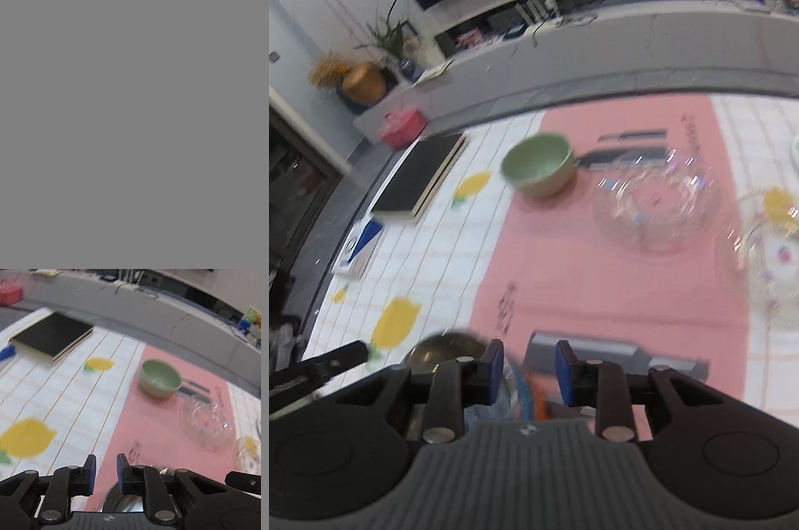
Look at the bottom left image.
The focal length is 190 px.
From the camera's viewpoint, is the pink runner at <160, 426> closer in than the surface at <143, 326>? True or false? True.
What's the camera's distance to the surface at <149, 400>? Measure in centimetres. Approx. 41.6 cm.
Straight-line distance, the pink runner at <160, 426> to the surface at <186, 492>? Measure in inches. Approx. 12.0 in.
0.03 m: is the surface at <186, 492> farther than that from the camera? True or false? True.
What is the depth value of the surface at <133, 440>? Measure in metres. Approx. 0.338 m.
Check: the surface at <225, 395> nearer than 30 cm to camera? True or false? False.
